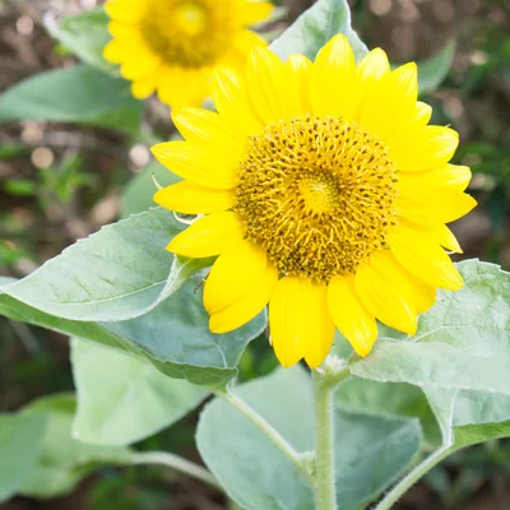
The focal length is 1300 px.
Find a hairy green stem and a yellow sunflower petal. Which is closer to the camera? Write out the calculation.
Hairy green stem: at (269, 432), depth ~ 54.7 cm
Yellow sunflower petal: at (300, 321), depth ~ 48.5 cm
Depths: 48.5 < 54.7
Closer: yellow sunflower petal
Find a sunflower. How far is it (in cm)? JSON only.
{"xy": [318, 198], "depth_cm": 50.5}
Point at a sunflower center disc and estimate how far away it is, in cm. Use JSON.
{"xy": [318, 195], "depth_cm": 50.5}
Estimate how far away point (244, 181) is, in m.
0.500
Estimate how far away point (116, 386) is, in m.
0.661
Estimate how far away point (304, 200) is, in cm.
49.9
